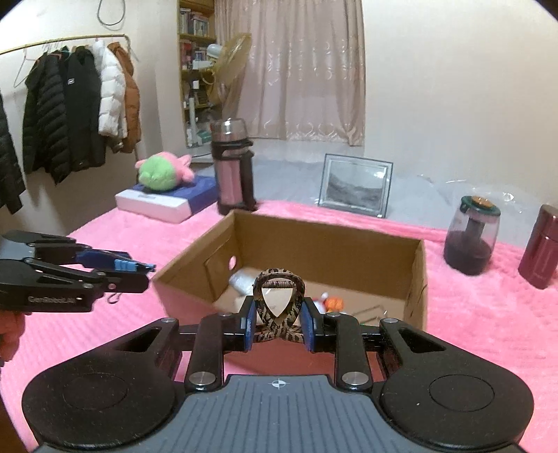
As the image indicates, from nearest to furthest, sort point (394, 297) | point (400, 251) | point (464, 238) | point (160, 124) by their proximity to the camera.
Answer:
point (400, 251) < point (394, 297) < point (464, 238) < point (160, 124)

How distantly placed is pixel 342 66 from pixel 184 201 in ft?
5.403

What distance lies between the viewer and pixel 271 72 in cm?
183.6

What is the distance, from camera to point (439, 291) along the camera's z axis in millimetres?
423

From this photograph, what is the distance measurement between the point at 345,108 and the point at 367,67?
2.612 ft

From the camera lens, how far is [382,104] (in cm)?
104.3

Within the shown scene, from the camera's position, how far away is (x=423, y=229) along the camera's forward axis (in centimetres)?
62.5

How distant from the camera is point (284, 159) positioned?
4.633 feet

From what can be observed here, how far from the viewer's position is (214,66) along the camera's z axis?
1.494 metres

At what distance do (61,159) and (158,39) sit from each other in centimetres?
120.6

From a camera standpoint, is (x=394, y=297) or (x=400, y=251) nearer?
(x=400, y=251)

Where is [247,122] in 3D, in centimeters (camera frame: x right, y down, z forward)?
(-27.0, -105.0, 213.9)

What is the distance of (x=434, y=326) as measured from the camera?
0.351 metres

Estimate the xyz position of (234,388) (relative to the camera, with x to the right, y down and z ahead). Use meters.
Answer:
(-0.010, 0.035, 0.054)

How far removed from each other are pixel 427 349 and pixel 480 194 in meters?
1.186

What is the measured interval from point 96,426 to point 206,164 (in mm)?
1480

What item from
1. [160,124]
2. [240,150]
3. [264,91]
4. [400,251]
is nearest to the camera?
[400,251]

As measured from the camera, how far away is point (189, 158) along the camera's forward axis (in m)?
0.948

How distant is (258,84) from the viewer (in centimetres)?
193.1

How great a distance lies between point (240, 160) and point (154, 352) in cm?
68.2

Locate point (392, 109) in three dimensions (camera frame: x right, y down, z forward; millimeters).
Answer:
(541, -618, 1032)

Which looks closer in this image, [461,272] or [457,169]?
[461,272]

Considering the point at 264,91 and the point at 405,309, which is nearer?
the point at 405,309
